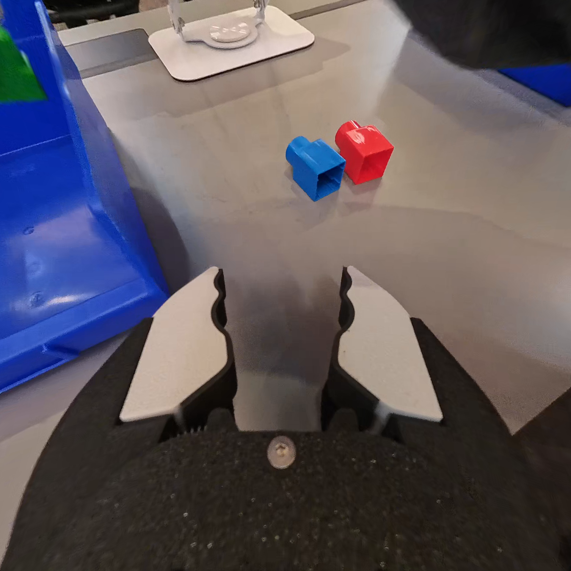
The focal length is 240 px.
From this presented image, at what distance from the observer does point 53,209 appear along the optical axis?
0.751 feet

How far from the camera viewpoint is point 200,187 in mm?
242

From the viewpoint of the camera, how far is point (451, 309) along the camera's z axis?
0.592ft

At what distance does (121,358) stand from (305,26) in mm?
551

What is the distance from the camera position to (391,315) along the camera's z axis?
9.0 centimetres

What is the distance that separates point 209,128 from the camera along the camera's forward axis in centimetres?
28.2

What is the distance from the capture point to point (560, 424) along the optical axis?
0.480 ft

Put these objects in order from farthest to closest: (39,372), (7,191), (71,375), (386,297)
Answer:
(7,191)
(71,375)
(39,372)
(386,297)

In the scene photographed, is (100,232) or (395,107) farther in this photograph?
(395,107)

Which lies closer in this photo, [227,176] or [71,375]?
[71,375]

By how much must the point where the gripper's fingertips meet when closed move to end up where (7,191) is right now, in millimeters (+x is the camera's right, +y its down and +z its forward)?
(-277, -84, 97)

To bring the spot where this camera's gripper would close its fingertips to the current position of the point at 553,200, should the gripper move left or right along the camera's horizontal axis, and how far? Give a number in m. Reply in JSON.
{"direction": "right", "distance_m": 0.249}

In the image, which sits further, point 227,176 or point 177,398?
point 227,176

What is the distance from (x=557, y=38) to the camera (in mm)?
97

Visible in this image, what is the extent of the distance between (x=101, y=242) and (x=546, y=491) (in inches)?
13.85

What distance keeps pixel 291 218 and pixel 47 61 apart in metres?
0.28

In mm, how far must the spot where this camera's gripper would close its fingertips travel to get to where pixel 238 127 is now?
231

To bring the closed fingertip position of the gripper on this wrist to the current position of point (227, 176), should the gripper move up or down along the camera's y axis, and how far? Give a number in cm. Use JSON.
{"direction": "up", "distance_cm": 10.2}

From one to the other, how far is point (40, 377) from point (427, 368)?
235 mm

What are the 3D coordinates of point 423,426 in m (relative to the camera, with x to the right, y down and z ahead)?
(0.033, 0.034, 0.057)

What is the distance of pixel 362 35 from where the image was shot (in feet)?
1.23

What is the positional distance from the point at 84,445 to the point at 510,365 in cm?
22.6

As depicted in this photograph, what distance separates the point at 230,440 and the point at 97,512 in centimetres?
2.4

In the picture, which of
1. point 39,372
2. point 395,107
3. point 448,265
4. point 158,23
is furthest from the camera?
point 158,23

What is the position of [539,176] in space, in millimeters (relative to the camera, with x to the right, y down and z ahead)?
(250, -107, 236)

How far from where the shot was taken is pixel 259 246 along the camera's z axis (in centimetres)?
20.9

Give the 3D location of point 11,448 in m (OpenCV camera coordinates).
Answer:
(-0.170, 0.101, 0.148)
